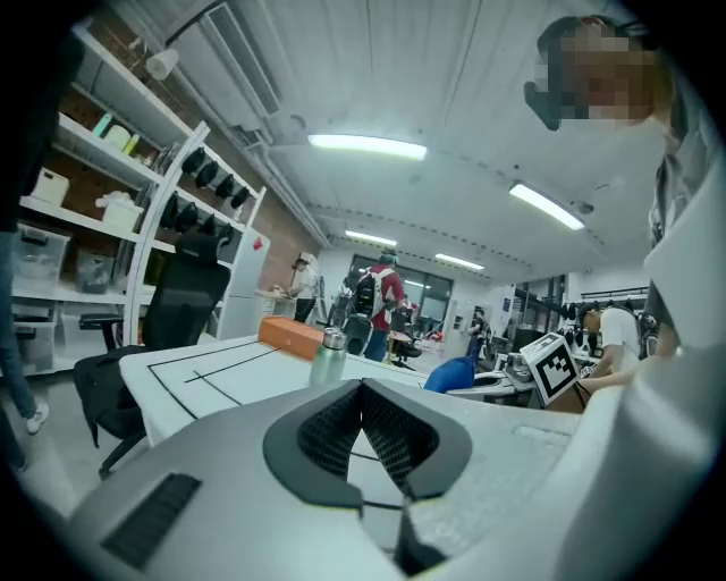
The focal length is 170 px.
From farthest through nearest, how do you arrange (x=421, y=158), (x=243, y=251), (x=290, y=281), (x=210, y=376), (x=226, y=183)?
1. (x=290, y=281)
2. (x=243, y=251)
3. (x=421, y=158)
4. (x=226, y=183)
5. (x=210, y=376)

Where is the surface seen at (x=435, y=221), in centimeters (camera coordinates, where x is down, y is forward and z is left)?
(-139.9, 311.5, -144.2)

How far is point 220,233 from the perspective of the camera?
4.338 ft

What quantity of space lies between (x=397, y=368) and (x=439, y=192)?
105.99 inches

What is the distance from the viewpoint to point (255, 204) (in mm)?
1688

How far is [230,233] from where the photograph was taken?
1.412 m

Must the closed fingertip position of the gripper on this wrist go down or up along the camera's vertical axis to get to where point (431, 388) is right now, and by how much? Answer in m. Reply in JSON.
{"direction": "down", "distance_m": 0.097}

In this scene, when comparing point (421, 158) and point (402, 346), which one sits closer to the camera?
point (421, 158)

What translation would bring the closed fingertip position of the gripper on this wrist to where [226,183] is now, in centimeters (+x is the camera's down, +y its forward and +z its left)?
(-104.8, 105.1, 124.5)

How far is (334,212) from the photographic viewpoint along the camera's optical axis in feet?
12.197

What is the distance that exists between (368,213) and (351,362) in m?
3.564

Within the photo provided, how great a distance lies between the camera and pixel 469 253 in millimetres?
3783

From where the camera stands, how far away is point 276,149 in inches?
71.61

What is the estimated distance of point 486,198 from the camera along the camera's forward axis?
6.642 feet

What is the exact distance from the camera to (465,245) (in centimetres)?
349.7

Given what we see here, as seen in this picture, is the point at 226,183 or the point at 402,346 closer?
the point at 226,183

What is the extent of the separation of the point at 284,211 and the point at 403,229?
2.615 m

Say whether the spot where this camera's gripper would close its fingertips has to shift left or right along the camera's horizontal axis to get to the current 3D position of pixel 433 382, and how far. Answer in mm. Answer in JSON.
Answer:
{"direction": "right", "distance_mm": 104}

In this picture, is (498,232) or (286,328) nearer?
(286,328)

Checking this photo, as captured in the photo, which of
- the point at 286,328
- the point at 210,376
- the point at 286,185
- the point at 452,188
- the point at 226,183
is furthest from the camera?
the point at 286,185

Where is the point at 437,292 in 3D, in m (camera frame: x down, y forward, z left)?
(-0.001, 4.971, -2.281)

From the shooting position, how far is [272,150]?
1842 mm

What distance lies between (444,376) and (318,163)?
3.130 m

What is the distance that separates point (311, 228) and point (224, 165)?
10.099 ft

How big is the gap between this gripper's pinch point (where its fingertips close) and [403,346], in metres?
2.981

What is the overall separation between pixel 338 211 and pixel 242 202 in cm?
252.8

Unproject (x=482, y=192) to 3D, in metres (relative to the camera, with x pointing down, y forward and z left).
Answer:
(-1.427, 1.948, -1.715)
